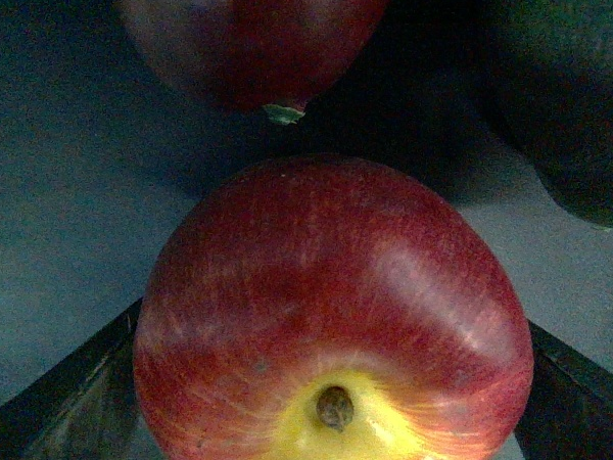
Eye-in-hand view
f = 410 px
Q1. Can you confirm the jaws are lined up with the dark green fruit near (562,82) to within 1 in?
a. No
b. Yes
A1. a.

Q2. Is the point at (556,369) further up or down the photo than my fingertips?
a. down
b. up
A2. a.

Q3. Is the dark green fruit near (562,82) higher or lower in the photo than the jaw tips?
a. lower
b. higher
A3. b.

